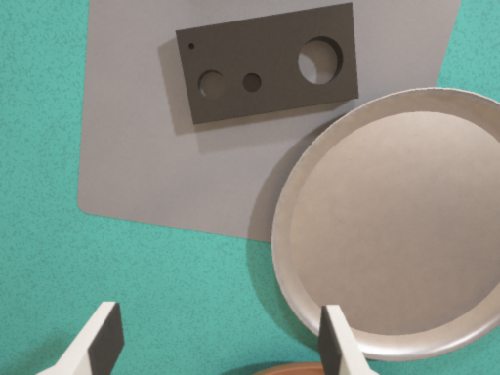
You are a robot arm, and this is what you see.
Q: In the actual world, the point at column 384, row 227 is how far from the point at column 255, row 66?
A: 19.8 centimetres
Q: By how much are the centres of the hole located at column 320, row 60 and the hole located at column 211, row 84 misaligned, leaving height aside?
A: 9.4 centimetres
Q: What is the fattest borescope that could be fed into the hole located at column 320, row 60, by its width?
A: 3.8 centimetres
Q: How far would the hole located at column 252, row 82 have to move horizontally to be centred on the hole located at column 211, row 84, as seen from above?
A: 3.4 centimetres
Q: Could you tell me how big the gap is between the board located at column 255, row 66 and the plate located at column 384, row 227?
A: 0.7 centimetres
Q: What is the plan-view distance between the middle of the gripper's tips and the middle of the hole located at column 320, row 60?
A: 15.4 centimetres
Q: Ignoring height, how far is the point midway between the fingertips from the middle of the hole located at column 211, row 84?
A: 11.5 centimetres
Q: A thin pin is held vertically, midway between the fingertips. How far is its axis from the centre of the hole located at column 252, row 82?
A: 11.7 centimetres
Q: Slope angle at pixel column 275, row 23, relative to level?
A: 0°
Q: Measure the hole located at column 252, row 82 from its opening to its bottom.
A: 1.1 centimetres
